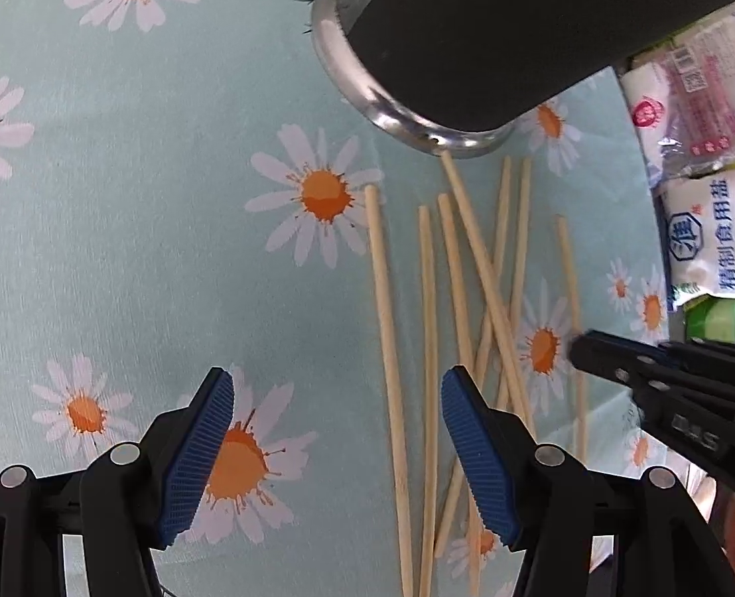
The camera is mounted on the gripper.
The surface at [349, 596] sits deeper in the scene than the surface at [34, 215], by 4.2 centimetres.
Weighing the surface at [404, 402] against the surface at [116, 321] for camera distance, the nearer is the surface at [116, 321].
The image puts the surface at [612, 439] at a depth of 22.7 centimetres.
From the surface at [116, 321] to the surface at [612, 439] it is 28.3 centimetres.
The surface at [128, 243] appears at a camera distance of 11.9 centimetres.
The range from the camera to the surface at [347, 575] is 14.6 centimetres.
